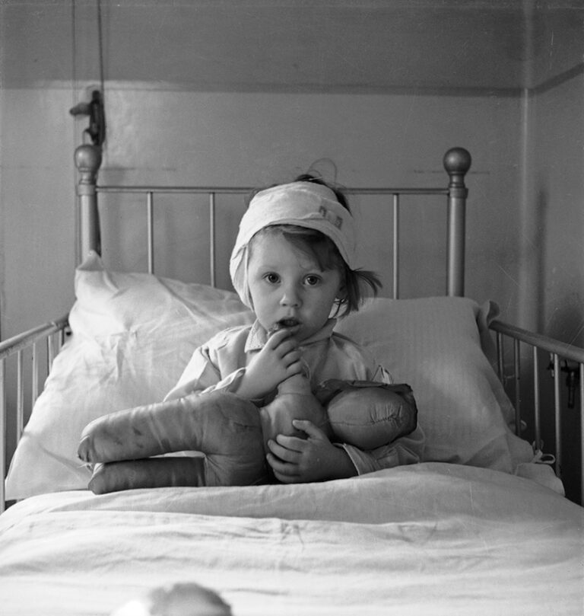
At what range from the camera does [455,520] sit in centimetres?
93

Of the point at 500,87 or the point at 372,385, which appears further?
the point at 500,87

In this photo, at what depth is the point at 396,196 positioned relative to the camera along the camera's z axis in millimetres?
1868

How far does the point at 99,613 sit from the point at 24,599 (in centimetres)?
8

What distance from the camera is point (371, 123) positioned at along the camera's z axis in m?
1.92

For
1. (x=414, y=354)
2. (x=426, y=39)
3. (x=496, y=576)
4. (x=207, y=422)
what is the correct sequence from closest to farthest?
(x=496, y=576) → (x=207, y=422) → (x=414, y=354) → (x=426, y=39)

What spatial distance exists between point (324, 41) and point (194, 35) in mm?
299

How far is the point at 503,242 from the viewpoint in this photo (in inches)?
76.6

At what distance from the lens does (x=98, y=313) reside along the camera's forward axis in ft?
5.19

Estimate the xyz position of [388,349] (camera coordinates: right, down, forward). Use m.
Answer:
(0.17, 0.08, 1.45)

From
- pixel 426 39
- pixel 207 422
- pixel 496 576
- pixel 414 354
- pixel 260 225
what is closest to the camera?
pixel 496 576

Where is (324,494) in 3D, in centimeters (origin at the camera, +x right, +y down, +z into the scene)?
(4, 22, 95)

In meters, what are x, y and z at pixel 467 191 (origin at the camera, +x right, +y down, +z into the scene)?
(0.40, -0.27, 1.85)

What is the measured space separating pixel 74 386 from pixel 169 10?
972mm

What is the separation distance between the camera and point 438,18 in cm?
184

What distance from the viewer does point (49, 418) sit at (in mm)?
1334

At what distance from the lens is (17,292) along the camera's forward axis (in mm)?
1887

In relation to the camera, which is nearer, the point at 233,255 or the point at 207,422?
the point at 207,422

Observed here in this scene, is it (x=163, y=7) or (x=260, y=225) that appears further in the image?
(x=163, y=7)

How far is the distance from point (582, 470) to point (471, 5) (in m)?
1.04

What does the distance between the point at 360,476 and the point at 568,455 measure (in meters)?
0.84

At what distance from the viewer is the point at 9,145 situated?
190cm

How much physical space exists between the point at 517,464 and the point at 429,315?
323 mm
